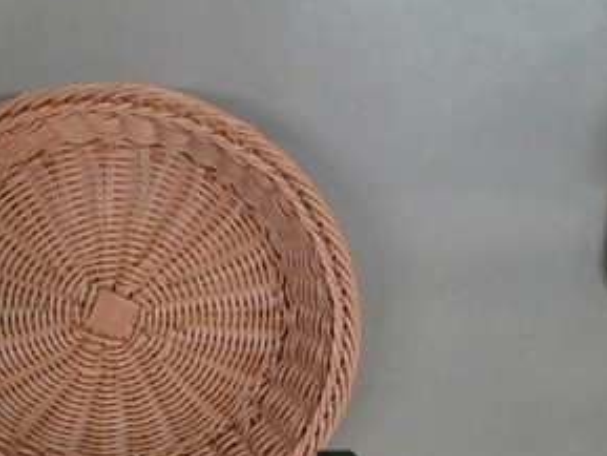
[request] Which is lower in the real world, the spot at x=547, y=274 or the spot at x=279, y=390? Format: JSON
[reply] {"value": "spot at x=547, y=274"}
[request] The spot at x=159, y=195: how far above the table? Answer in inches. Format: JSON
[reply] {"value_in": 0.7}
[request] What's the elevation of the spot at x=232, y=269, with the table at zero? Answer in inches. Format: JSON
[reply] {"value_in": 0.6}
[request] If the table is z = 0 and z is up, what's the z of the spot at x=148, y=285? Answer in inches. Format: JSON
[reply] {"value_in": 0.7}
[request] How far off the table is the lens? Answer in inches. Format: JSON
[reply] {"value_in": 19.7}
